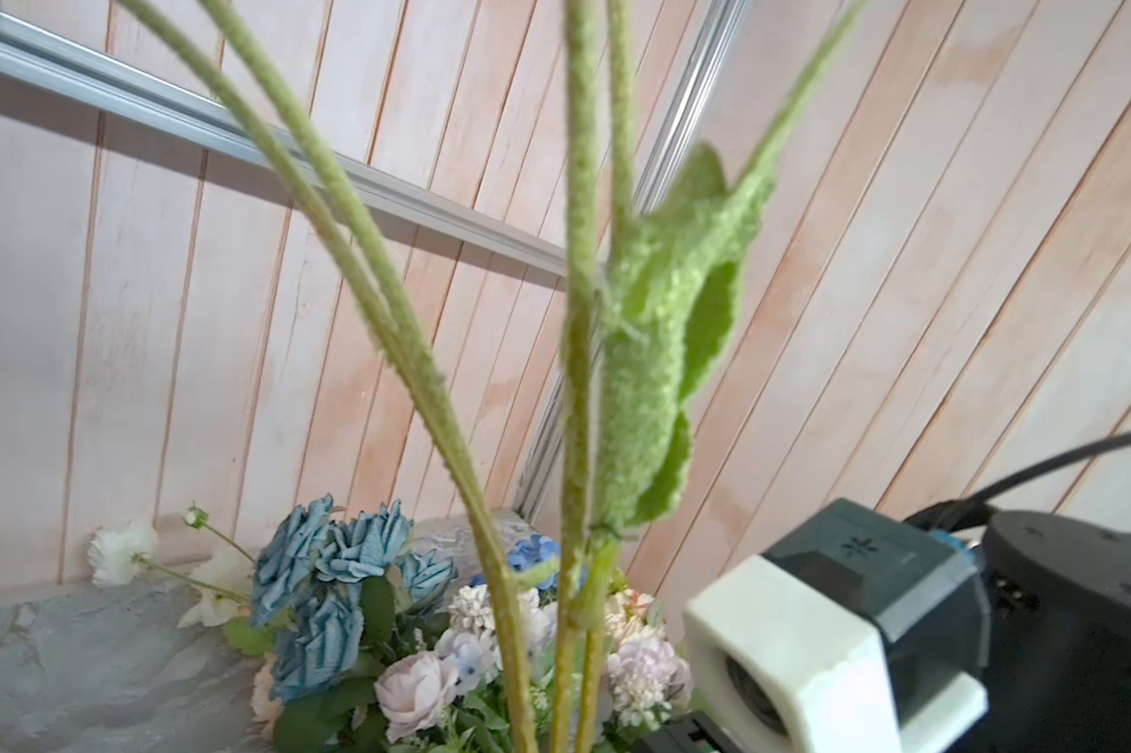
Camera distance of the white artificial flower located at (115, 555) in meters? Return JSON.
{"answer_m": 0.514}
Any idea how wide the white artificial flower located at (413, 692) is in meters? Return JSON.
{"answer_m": 0.054}
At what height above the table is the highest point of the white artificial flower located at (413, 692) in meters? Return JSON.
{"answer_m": 0.130}
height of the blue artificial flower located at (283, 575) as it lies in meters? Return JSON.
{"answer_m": 0.174}
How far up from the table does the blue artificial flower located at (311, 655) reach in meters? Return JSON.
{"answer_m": 0.123}
